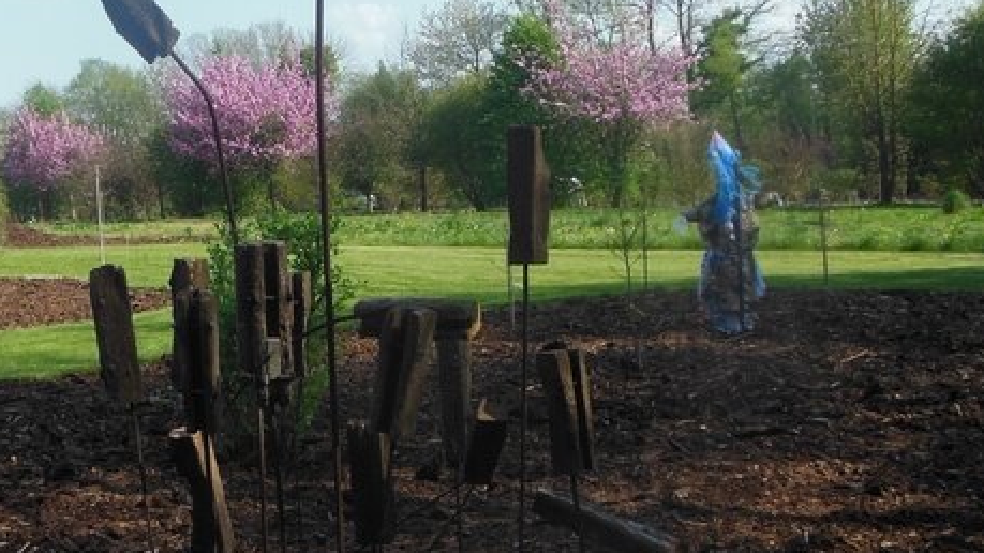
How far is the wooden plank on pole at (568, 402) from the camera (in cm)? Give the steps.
Edge pixels: (559, 341), (579, 477)
Real size ≈ 23.6 cm
Size in pixels = sqrt((579 - 559)^2 + (477 - 341)^2) = 137 px
Focal length ≈ 1200 px
Distance = focal length * real size / size in pixels = 1200 * 23.6 / 137 = 206.7 cm
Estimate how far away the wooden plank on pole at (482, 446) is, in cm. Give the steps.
Edge pixels: (483, 405), (471, 486)
Real size ≈ 14.6 cm
Size in pixels = sqrt((483 - 471)^2 + (486 - 405)^2) = 82 px
Distance = focal length * real size / size in pixels = 1200 * 14.6 / 82 = 213.7 cm
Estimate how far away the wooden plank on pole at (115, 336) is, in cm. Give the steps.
Edge pixels: (105, 263), (126, 408)
Real size ≈ 25.3 cm
Size in pixels = sqrt((126 - 105)^2 + (408 - 263)^2) = 147 px
Distance = focal length * real size / size in pixels = 1200 * 25.3 / 147 = 206.5 cm
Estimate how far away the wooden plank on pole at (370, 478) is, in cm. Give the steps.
Edge pixels: (368, 425), (372, 548)
Real size ≈ 20.4 cm
Size in pixels = sqrt((372 - 368)^2 + (548 - 425)^2) = 123 px
Distance = focal length * real size / size in pixels = 1200 * 20.4 / 123 = 199.0 cm
